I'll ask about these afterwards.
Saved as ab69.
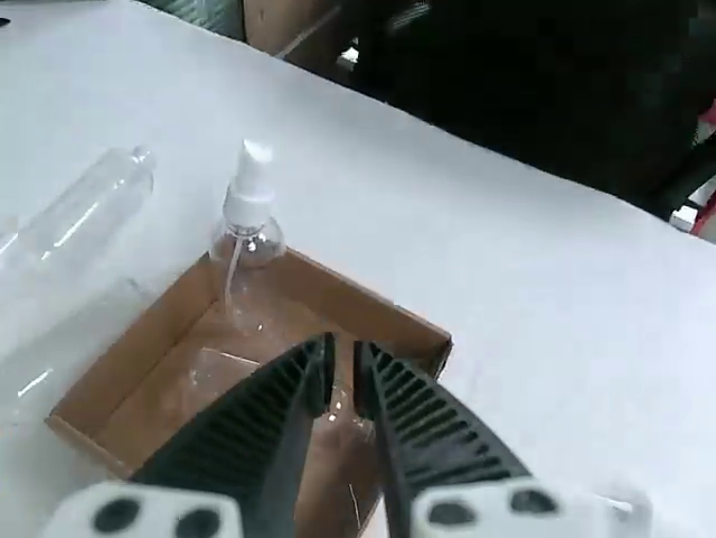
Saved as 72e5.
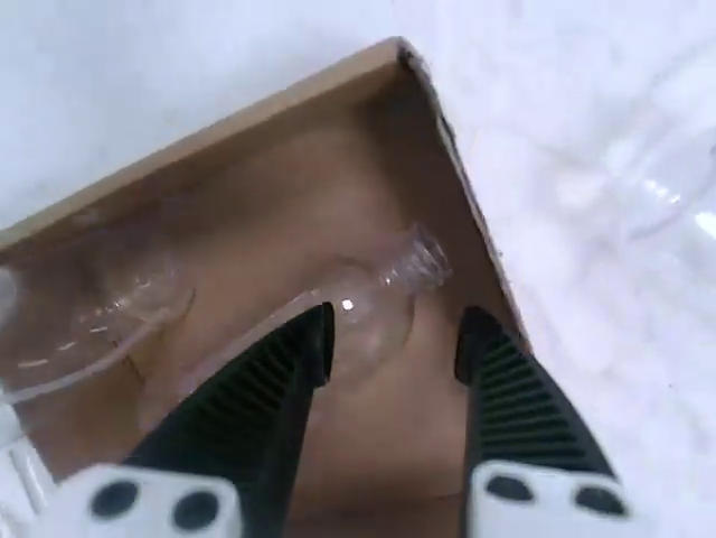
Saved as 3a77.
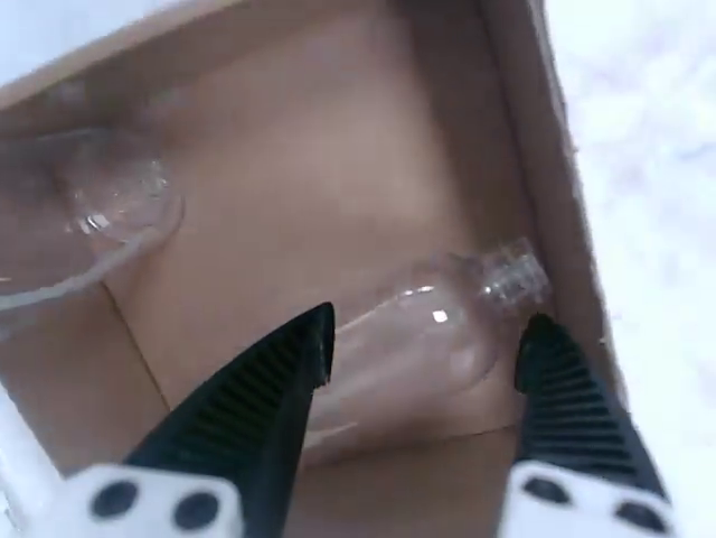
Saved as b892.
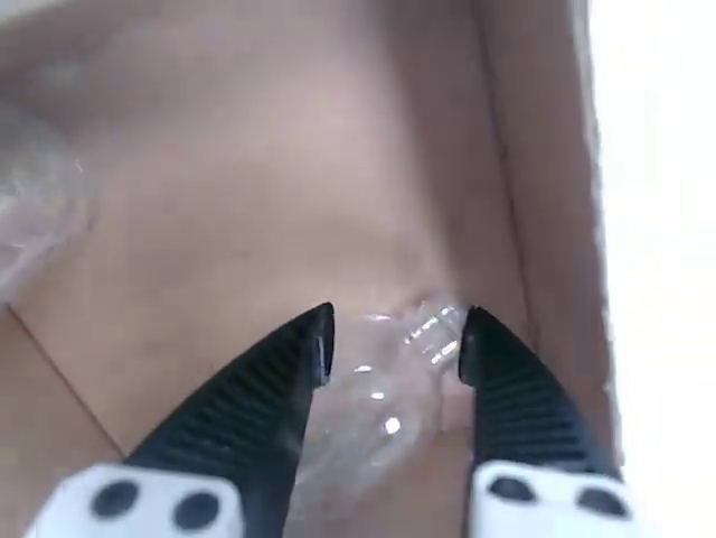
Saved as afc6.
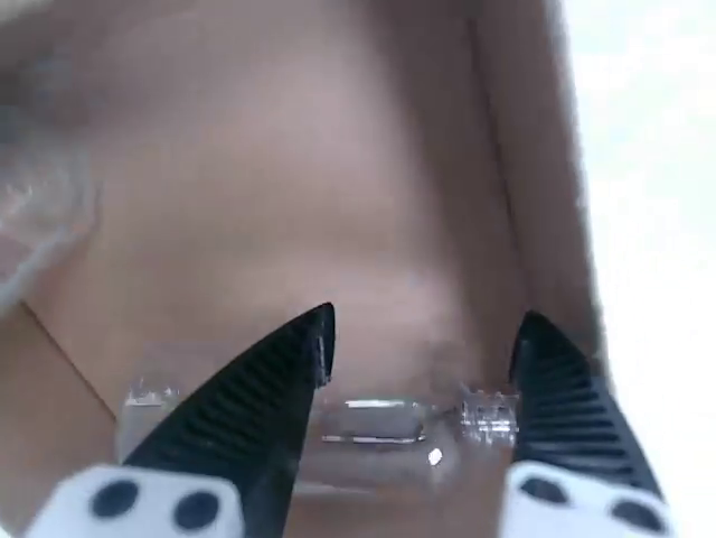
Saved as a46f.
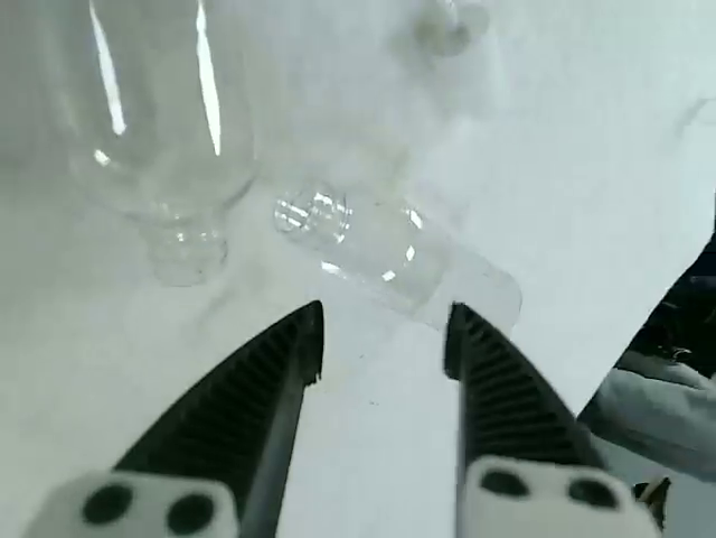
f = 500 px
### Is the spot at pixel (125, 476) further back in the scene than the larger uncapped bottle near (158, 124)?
No.

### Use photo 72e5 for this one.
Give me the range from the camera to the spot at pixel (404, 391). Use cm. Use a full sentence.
The spot at pixel (404, 391) appears at a camera distance of 18.1 centimetres.

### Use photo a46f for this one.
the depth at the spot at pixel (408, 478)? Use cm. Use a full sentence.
From where the picture was taken, the spot at pixel (408, 478) is about 27.7 centimetres away.

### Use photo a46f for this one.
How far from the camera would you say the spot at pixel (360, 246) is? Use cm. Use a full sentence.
Seen from the camera, the spot at pixel (360, 246) lies at a depth of 19.5 centimetres.

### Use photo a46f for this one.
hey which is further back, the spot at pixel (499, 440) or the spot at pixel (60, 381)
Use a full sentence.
Of the spot at pixel (499, 440) and the spot at pixel (60, 381), the one with the larger depth is the spot at pixel (60, 381).

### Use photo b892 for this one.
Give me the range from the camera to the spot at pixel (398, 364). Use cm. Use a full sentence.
Judging by eye, the spot at pixel (398, 364) is 16.9 centimetres from the camera.

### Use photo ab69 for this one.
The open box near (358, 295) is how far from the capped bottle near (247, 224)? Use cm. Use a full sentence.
Going straight from the capped bottle near (247, 224) to the open box near (358, 295) covers 8.6 centimetres.

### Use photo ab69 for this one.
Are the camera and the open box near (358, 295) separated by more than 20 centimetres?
Yes.

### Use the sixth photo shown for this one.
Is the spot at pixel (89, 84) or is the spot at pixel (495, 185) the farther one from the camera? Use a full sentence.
Measured from the camera, the farther of the spot at pixel (89, 84) and the spot at pixel (495, 185) is the spot at pixel (495, 185).

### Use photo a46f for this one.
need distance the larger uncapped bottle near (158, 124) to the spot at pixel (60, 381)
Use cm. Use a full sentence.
distance from the larger uncapped bottle near (158, 124) to the spot at pixel (60, 381) is roughly 7.4 centimetres

